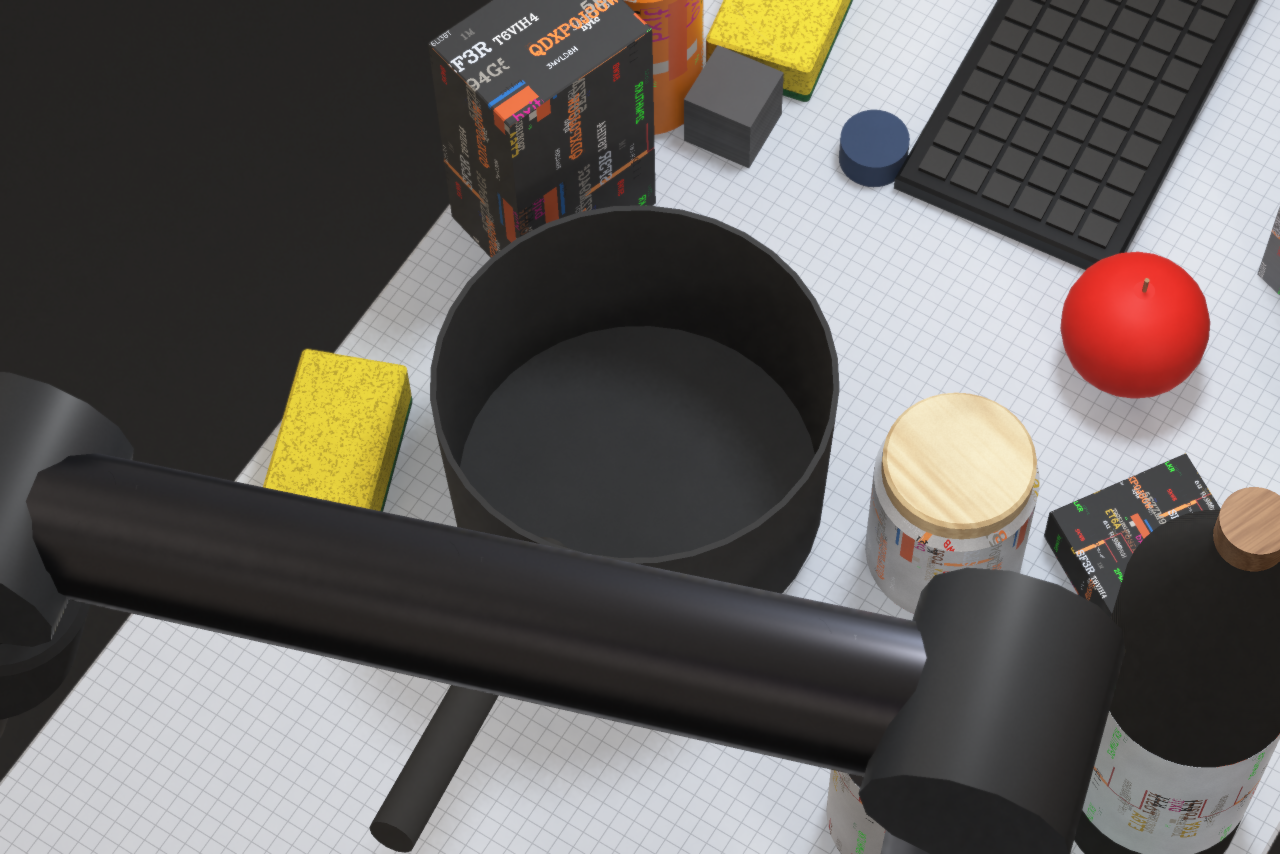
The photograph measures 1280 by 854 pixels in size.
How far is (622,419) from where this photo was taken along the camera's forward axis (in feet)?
5.040

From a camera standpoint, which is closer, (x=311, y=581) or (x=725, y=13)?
(x=311, y=581)

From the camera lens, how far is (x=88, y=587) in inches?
35.69

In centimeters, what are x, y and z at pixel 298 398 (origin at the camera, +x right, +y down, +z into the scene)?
(-17.7, -1.5, 150.7)

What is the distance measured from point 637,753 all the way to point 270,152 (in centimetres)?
109.2

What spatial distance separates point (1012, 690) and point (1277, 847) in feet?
4.541

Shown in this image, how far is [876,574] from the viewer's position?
1479 millimetres

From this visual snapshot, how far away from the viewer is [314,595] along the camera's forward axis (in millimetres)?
876

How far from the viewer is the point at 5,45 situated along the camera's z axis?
2.480 m

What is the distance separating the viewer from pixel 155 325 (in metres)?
2.347

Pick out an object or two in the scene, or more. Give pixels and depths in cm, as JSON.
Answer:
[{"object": "jar", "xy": [949, 494], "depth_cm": 139.7}, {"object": "bottle", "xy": [1191, 684], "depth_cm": 121.1}]

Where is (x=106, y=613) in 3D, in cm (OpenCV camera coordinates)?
(-40.8, 14.3, 222.8)

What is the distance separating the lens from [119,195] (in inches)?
94.74

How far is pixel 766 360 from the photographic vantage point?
153.8 cm

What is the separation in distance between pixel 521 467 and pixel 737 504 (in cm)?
11.5

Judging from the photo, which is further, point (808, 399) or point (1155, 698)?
point (808, 399)

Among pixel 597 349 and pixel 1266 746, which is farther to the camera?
pixel 597 349

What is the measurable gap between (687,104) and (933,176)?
140 mm
